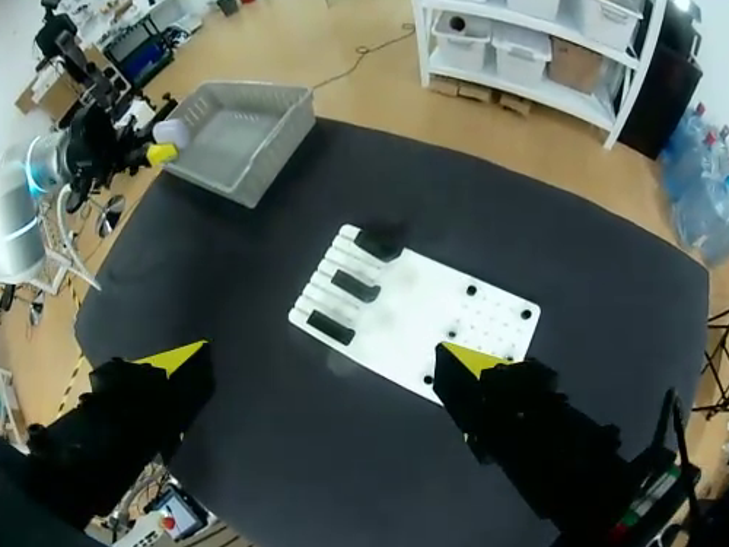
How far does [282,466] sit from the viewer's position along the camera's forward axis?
339 mm

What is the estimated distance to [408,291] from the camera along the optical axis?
0.388 meters

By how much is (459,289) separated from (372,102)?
1.561 meters

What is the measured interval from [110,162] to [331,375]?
419 millimetres

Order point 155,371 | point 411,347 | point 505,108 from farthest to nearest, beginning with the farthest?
point 505,108 → point 411,347 → point 155,371

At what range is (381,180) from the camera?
0.461 metres

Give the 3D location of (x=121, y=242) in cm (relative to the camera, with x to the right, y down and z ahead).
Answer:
(-52.4, -5.2, 51.7)

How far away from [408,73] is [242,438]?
1.994 m

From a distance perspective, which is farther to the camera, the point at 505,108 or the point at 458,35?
the point at 505,108

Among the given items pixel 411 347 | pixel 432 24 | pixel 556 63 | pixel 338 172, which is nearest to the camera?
pixel 411 347

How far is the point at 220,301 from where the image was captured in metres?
0.433

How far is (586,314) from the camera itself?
336mm

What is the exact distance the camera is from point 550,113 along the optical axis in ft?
4.400

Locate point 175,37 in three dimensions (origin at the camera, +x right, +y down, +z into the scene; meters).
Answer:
(-2.385, -2.999, 2.516)

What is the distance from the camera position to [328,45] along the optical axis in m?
1.903

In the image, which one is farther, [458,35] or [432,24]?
[432,24]

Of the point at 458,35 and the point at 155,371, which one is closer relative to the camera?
the point at 155,371

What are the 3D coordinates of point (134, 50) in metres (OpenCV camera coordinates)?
(-2.775, -2.674, 2.210)

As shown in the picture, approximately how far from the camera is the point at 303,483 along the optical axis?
0.328 meters

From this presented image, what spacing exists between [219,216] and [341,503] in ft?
1.604

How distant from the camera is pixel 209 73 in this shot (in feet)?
7.009

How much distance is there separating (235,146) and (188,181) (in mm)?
123

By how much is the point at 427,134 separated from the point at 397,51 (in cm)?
88.5
